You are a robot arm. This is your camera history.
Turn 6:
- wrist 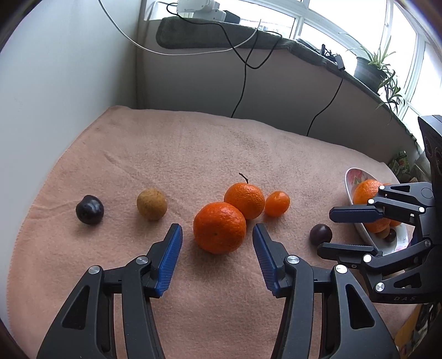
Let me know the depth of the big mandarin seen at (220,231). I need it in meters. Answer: 0.115
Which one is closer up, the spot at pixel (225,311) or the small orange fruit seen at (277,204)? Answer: spot at pixel (225,311)
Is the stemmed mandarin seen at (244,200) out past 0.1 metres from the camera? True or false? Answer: true
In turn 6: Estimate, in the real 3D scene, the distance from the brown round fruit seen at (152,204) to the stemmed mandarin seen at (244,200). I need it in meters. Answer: 0.076
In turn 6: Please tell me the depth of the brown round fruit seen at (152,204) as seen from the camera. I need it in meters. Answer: 0.130
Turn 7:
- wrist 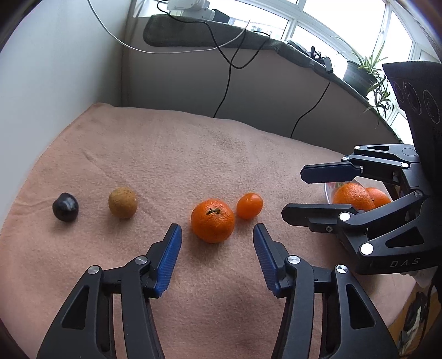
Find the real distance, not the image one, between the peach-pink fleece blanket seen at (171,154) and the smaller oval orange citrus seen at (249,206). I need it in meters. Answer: 0.112
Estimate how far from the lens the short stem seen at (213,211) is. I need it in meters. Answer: 0.132
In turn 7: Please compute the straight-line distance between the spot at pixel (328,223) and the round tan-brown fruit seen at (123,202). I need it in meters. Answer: 0.151
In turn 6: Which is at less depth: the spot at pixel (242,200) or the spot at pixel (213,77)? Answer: spot at pixel (242,200)
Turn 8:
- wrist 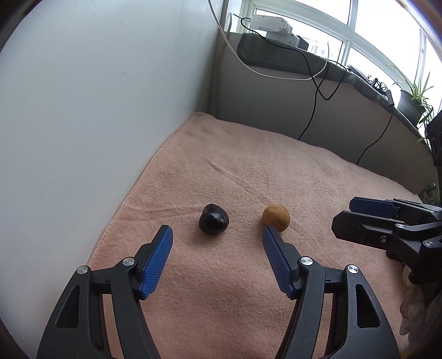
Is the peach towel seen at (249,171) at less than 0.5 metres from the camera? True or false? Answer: true
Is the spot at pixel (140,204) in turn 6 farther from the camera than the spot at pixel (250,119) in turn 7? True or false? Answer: false
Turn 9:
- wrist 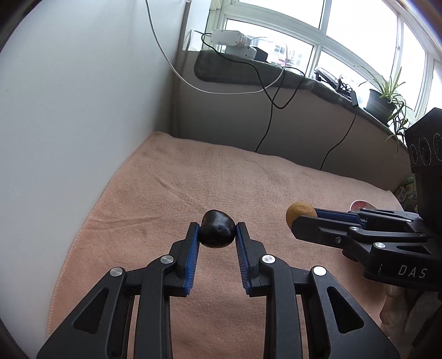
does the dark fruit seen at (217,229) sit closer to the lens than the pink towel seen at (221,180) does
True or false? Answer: true
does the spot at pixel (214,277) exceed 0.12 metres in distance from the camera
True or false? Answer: true
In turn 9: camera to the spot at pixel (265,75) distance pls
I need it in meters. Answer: 0.356
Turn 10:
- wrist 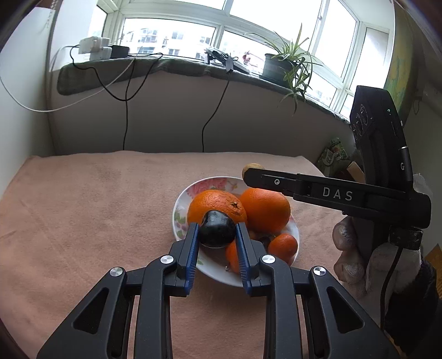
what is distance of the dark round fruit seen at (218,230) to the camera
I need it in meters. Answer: 0.109
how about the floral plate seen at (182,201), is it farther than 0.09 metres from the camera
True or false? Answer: true
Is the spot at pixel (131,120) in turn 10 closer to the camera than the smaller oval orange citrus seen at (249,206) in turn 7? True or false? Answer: false
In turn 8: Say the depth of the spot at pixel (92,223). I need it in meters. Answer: 0.104
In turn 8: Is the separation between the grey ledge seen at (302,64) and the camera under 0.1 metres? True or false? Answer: false
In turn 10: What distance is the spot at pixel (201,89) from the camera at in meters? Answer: 0.409
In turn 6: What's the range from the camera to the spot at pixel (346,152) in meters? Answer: 0.319
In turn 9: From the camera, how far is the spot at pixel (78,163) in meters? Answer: 0.137
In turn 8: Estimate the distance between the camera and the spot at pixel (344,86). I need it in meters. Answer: 0.293
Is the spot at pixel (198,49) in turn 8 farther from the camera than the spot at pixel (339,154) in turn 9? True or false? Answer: false
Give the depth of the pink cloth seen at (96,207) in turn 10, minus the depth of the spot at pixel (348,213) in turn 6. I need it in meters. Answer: 0.075
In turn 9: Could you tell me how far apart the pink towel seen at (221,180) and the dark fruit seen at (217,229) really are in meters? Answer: 0.167
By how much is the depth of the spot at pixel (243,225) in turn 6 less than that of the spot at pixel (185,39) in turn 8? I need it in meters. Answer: 0.041
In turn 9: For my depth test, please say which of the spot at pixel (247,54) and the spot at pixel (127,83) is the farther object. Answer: spot at pixel (247,54)
